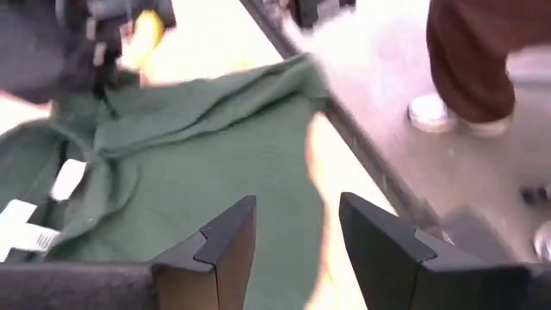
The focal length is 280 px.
(1) Compared with the jaws, is the green cloth at pixel (198, 147) on the left or the right? Format: JSON
Solution: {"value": "left"}
(2) What's the approach-axis offset to the green cloth at pixel (198, 147) from the fingertips? [centimeters] Format: JSON
Solution: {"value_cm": 15.8}
